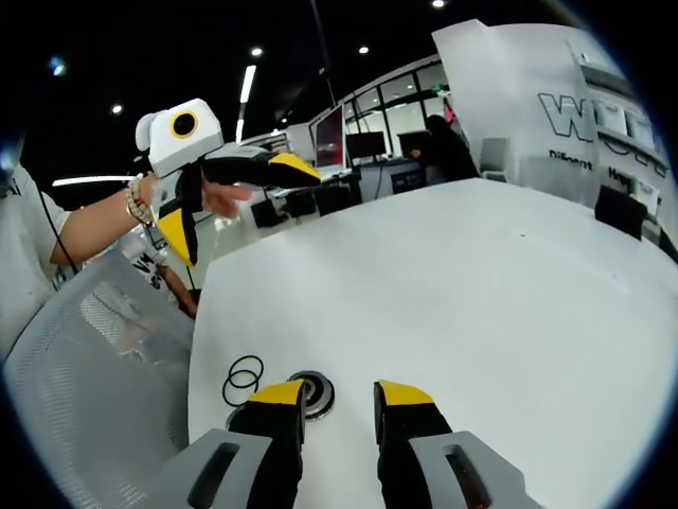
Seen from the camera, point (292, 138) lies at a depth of 4.747 m.
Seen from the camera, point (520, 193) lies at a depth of 0.601 m.
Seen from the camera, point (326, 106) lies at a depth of 4.108 m.
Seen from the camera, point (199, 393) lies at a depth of 0.175 m.
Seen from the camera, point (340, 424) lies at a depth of 0.142 m.
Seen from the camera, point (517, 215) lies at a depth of 0.422 m.
